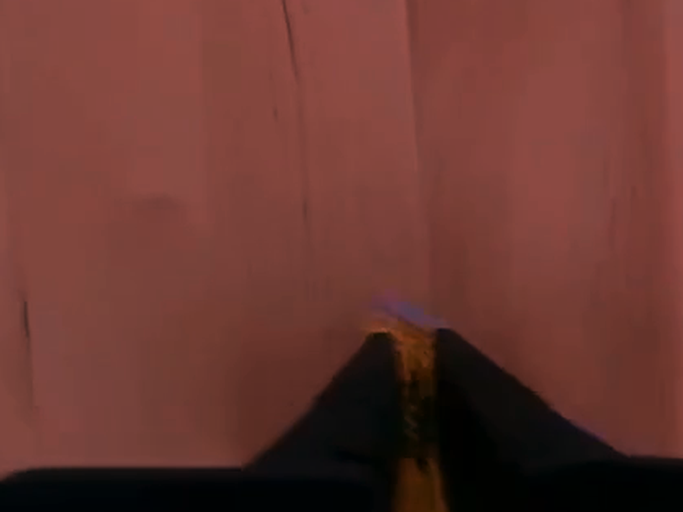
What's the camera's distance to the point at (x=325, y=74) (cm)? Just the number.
11.0

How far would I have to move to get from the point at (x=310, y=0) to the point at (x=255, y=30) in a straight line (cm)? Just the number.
1.3

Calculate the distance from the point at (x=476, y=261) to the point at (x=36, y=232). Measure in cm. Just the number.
9.6

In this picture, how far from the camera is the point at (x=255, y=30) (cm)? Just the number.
11.2

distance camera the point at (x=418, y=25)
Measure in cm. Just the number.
10.8

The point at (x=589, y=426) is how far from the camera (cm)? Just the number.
10.5

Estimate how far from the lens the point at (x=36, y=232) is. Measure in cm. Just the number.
11.9

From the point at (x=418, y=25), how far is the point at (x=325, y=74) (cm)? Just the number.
2.1

